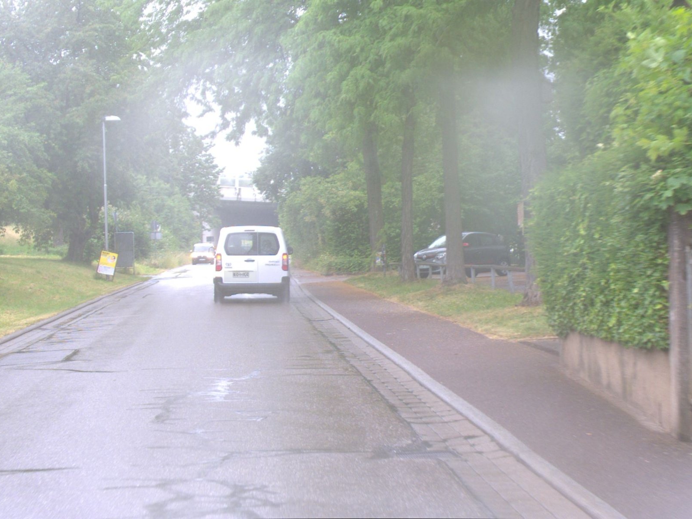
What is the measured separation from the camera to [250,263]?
111ft

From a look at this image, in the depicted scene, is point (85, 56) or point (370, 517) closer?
point (370, 517)

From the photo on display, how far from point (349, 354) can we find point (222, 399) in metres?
5.27

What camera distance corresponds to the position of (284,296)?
34.3 meters

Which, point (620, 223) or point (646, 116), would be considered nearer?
point (620, 223)

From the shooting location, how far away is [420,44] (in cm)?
2773

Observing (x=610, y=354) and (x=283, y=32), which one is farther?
(x=283, y=32)

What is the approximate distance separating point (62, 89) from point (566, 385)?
51420 mm

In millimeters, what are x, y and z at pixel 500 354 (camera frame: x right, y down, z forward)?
(1829, 1123, 17549)

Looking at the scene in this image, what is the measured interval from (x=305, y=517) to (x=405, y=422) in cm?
422

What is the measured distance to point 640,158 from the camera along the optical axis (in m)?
10.7

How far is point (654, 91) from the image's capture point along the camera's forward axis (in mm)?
10894

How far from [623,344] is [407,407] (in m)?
2.07

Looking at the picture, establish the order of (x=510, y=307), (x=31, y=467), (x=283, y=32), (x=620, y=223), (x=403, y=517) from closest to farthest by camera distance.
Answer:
1. (x=403, y=517)
2. (x=31, y=467)
3. (x=620, y=223)
4. (x=510, y=307)
5. (x=283, y=32)

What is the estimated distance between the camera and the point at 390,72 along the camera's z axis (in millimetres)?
28415

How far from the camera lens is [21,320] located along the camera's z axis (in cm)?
2823

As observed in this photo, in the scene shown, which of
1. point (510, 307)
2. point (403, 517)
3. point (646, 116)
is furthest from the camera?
point (510, 307)

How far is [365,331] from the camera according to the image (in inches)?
924

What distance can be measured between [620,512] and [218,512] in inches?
87.5

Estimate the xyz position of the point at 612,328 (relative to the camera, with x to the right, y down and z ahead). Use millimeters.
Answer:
(2259, 585, 12548)

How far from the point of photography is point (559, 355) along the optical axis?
1672 cm

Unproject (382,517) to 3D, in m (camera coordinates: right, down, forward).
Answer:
(0.20, 1.39, 8.07)

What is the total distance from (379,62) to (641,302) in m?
18.0
